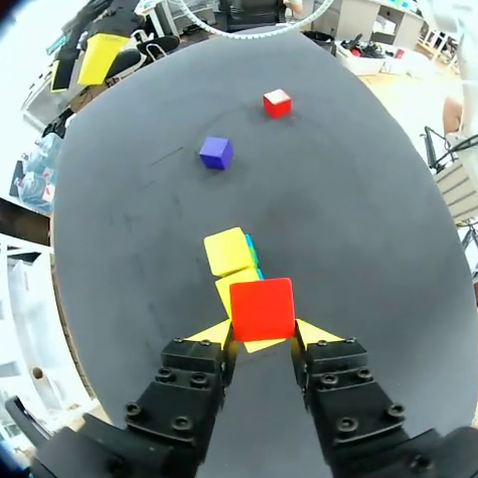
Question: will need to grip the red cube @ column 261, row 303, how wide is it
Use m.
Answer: 0.032 meters

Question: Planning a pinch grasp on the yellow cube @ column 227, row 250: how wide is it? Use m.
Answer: 0.032 meters

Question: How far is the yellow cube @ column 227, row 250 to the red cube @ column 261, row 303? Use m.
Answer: 0.063 meters

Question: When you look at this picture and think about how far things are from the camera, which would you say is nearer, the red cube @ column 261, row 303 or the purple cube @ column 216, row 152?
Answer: the red cube

